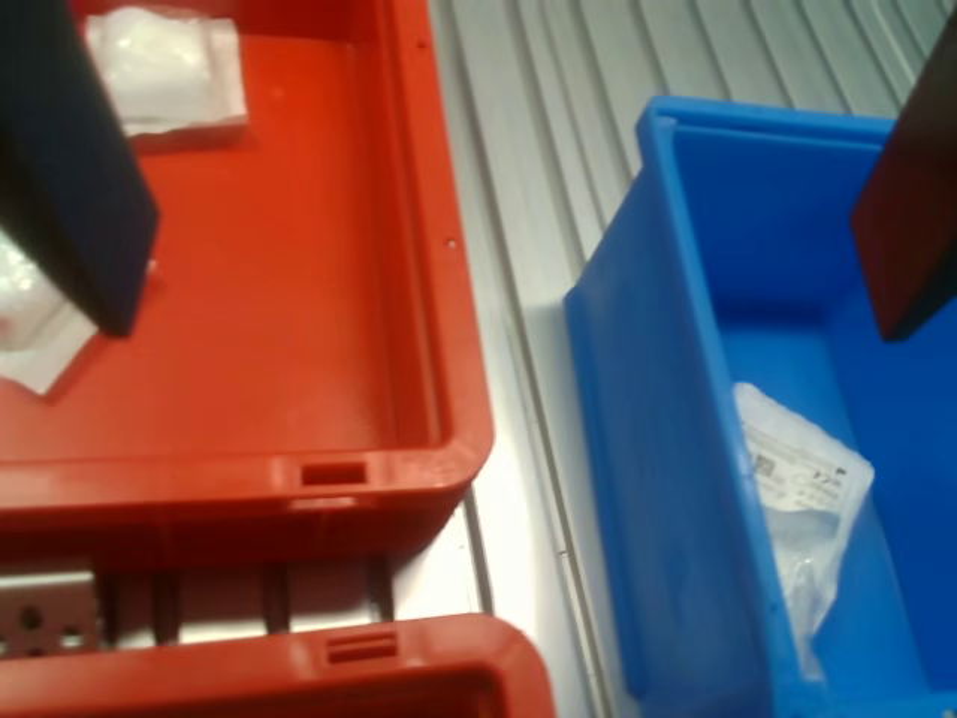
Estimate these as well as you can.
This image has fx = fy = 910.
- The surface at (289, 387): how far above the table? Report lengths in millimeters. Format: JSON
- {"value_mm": 0}
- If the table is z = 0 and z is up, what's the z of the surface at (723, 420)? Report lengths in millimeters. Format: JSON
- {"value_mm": 122}
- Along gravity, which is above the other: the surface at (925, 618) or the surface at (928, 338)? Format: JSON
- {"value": "surface at (928, 338)"}
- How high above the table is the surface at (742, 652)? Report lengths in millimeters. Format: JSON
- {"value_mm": 97}
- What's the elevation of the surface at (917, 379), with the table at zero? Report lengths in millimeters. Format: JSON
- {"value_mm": 58}
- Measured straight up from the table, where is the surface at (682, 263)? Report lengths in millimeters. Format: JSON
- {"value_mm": 120}
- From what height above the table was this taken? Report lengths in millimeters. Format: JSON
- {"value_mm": 363}
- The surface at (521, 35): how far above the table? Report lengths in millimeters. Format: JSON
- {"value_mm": 0}
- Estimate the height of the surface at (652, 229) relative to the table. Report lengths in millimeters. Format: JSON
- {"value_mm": 100}
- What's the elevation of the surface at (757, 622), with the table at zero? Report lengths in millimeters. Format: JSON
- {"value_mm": 116}
